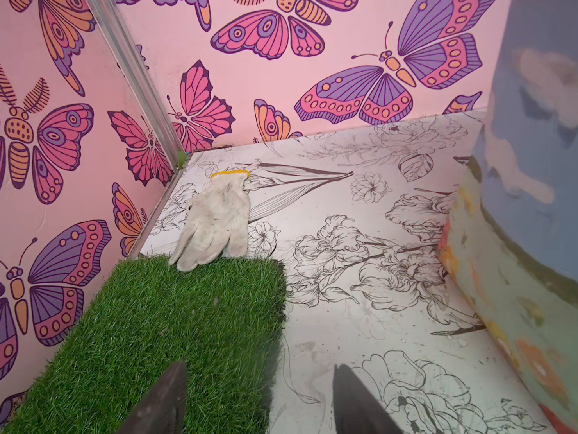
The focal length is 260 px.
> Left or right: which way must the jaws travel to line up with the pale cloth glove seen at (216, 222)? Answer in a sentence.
Horizontally, the pale cloth glove seen at (216, 222) is offset from the gripper to the left.
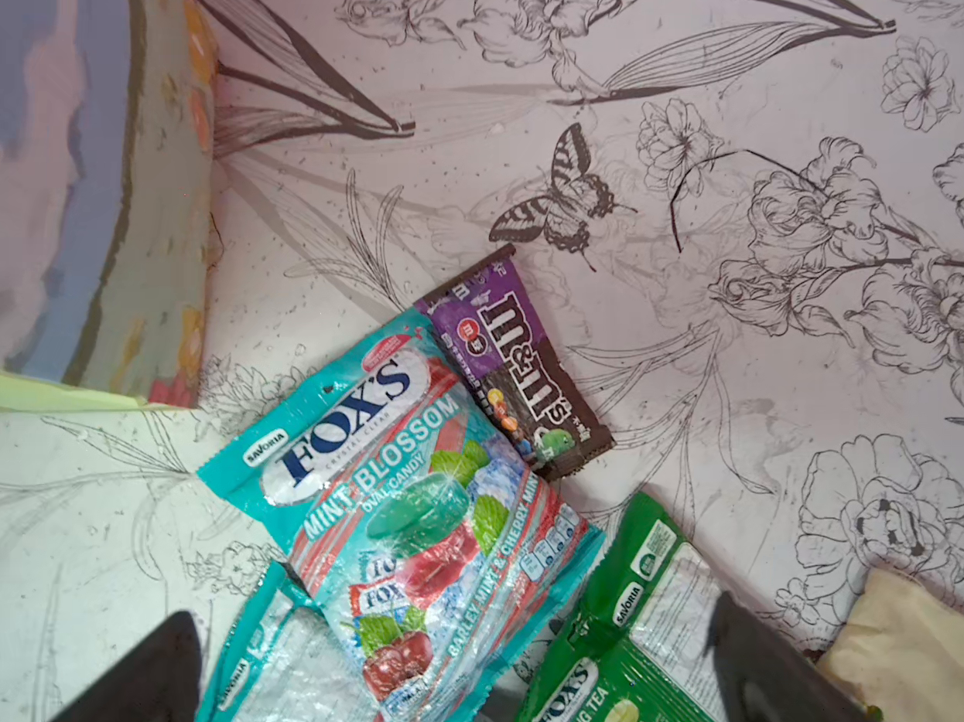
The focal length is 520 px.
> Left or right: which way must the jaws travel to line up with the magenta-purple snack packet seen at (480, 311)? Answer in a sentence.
Horizontally, the magenta-purple snack packet seen at (480, 311) is offset from the gripper to the right.
